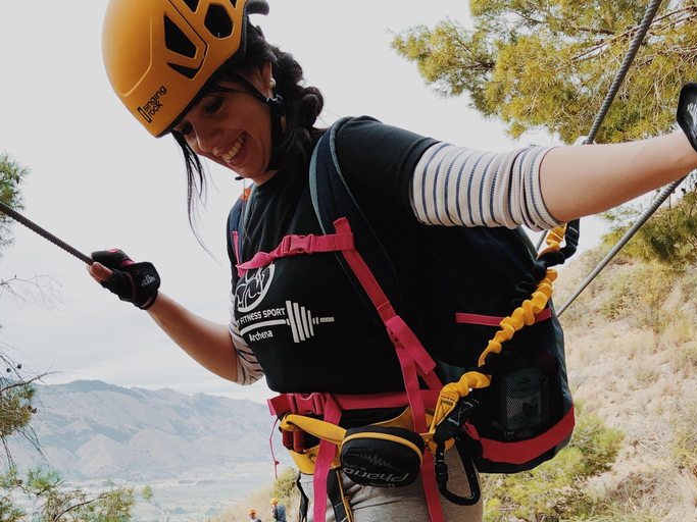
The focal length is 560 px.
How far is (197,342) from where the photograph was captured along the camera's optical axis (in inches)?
52.9

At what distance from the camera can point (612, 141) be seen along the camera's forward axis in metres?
3.23

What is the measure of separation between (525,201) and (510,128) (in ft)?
11.4

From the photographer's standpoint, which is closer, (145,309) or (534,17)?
(145,309)

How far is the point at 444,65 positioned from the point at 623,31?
1.52 metres

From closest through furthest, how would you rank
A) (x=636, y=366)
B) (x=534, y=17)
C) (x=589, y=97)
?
(x=589, y=97) → (x=534, y=17) → (x=636, y=366)

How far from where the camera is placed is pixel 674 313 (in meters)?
7.99

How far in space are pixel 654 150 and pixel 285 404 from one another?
76 cm

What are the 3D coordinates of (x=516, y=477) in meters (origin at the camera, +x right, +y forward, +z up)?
(1.35, 4.53, -1.74)

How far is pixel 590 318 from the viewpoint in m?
10.3

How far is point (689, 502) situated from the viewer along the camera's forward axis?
11.6ft

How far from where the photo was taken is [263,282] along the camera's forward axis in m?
0.97

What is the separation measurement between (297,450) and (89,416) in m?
26.1

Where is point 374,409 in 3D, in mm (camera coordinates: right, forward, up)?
(41, 909, -240)

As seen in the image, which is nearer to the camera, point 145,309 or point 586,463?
point 145,309

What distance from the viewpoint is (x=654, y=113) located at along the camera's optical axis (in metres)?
3.06

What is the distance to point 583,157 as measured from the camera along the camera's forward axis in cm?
59

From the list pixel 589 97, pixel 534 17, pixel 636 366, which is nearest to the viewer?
pixel 589 97

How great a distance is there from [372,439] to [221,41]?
2.32ft

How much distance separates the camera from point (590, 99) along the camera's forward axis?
11.0 ft

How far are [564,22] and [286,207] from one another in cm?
348

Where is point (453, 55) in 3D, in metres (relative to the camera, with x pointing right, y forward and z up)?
(0.84, 4.49, 1.64)

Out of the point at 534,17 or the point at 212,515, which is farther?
the point at 212,515
